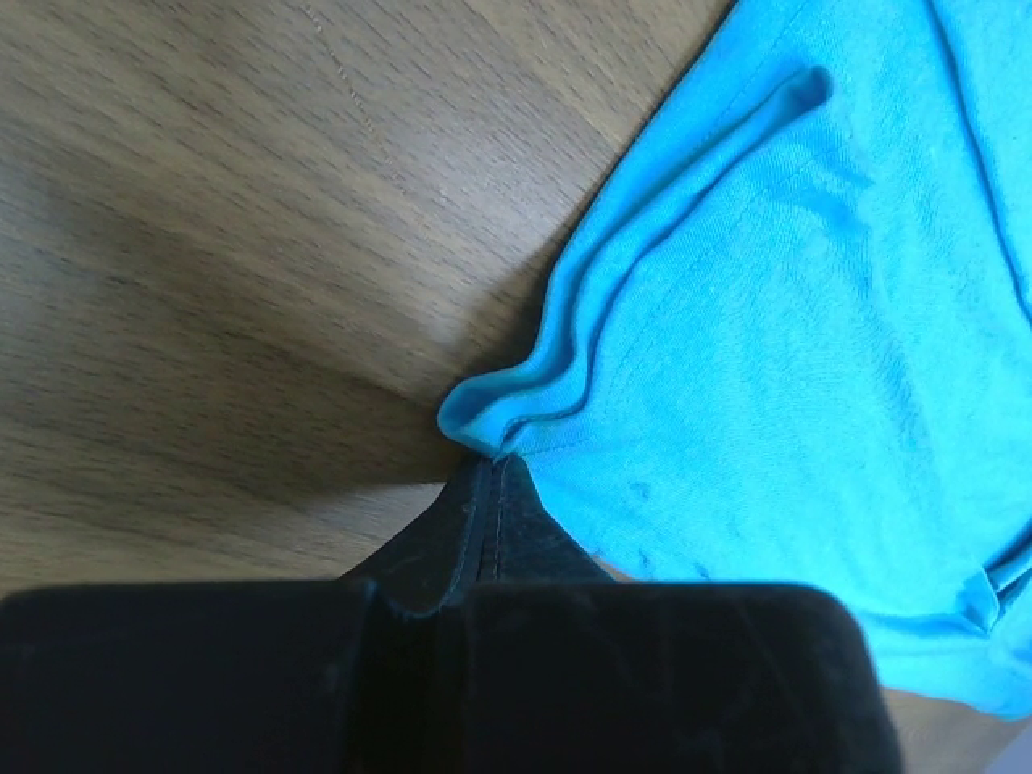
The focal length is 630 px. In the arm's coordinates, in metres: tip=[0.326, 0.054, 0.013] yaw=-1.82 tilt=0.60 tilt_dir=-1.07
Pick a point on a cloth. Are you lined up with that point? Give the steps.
Cloth: pixel (771, 386)
Spot straight below the gripper: (492, 460)
Gap right in the picture ≈ 0.089 m
Gap up in the picture ≈ -0.001 m
Picture right, in the arm's axes = (cos(yaw), sin(yaw)) = (cos(-1.82), sin(-1.82)) = (-0.247, -0.969)
Picture up, in the arm's axes = (-sin(yaw), cos(yaw)) = (0.969, -0.247)
Move = gap right × picture right + gap up × picture up = 0.089 × (-0.247, -0.969) + (-0.001) × (0.969, -0.247) = (-0.023, -0.086) m
Target = tip + move = (0.326, 0.054) + (-0.023, -0.086) = (0.303, -0.032) m
Distance to move = √((-0.023)² + (-0.086)²) = 0.089 m
Lined up (within 0.02 m)? 0.089 ≥ 0.02, so no
